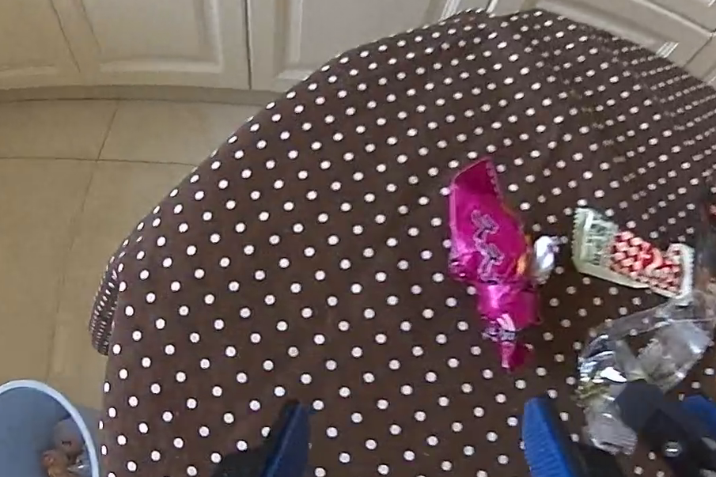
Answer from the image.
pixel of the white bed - no white bed visible
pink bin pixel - not in this picture
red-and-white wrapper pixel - (631, 254)
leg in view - no
